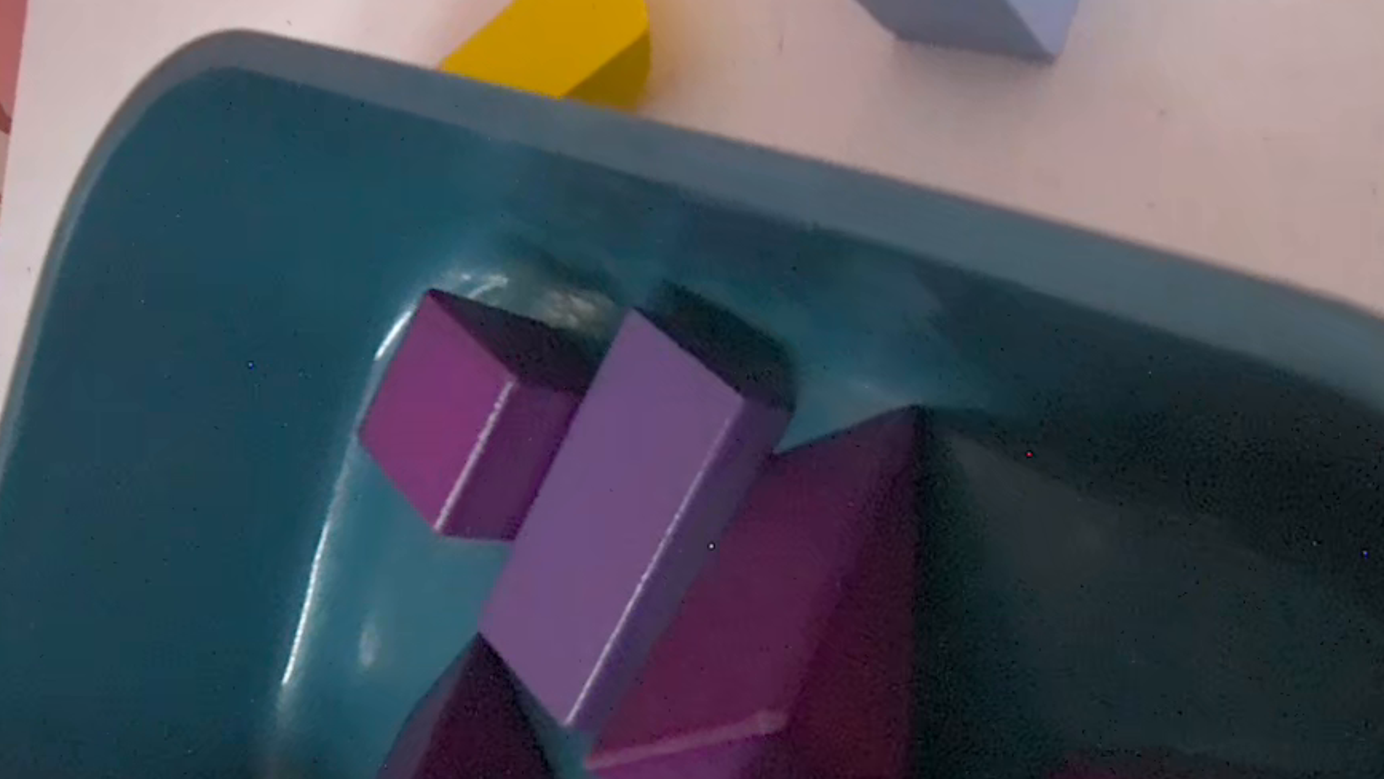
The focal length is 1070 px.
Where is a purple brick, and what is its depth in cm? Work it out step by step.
Position in the image: (674, 433)
Edges: (521, 681), (708, 368)
Span in the image = sqrt((708 - 521)^2 + (681 - 368)^2) = 365 px
Actual span: about 6.1 cm
Distance = focal length * actual span / span in the image = 1070 * 6.1 / 365 = 17.9 cm
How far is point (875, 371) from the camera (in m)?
0.167
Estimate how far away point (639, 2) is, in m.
0.193
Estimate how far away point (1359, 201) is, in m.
0.139
